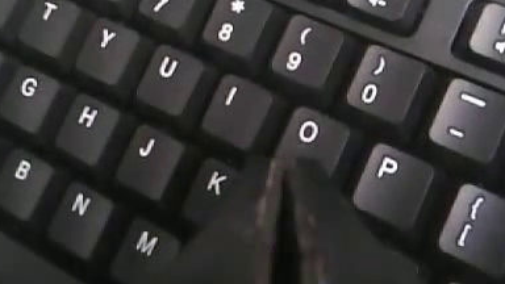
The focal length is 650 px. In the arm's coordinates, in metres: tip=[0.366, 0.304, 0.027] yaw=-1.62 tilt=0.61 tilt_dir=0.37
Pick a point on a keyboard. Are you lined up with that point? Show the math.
Keyboard: pixel (108, 12)
Spot straight below the gripper: (306, 233)
Offset right in the picture ≈ -0.054 m
Offset up in the picture ≈ 0.052 m
Picture right, in the arm's axes = (cos(yaw), sin(yaw)) = (cos(-1.62), sin(-1.62)) = (-0.049, -0.999)
Picture up, in the arm's axes = (-sin(yaw), cos(yaw)) = (0.999, -0.049)
Move = offset right · picture right + offset up · picture up = -0.054 · (-0.049, -0.999) + 0.052 · (0.999, -0.049) = (0.055, 0.051) m
Target = tip + move = (0.366, 0.304) + (0.055, 0.051) = (0.421, 0.355) m
Length of the move = √(0.055² + 0.051²) = 0.075 m
Lined up (within 0.02 m)? 0.075 ≥ 0.02, so no
